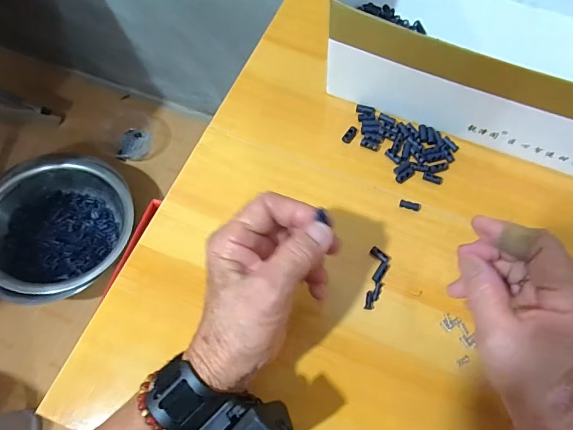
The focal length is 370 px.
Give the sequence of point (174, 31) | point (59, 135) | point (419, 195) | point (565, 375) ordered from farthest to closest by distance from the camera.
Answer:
point (59, 135), point (174, 31), point (419, 195), point (565, 375)

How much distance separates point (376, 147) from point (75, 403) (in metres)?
0.35

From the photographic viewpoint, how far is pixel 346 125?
39.3 centimetres

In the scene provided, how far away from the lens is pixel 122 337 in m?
0.33

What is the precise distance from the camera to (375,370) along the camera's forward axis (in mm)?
301

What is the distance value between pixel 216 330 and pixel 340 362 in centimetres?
13.1

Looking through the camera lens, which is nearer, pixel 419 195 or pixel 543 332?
pixel 543 332

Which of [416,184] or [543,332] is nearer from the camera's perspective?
[543,332]

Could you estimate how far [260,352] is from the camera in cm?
22.9

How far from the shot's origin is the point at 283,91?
16.45 inches

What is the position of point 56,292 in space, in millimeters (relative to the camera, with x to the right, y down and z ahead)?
(-466, 162, 797)

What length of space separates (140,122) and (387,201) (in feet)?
2.74

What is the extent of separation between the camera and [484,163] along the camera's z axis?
0.37 metres

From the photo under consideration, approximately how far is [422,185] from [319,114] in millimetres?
134

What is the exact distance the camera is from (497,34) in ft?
1.35

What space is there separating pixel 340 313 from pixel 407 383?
8.2cm

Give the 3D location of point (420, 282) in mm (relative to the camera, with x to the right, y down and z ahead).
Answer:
(125, 62, 325)

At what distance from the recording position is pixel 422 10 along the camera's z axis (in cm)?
43.7

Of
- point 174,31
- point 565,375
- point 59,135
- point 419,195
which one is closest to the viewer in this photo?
point 565,375

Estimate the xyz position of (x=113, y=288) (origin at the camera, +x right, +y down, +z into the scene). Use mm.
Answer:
(-153, 68, 344)

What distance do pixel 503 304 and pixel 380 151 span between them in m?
0.21

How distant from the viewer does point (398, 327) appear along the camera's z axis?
1.029 ft

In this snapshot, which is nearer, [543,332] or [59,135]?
[543,332]
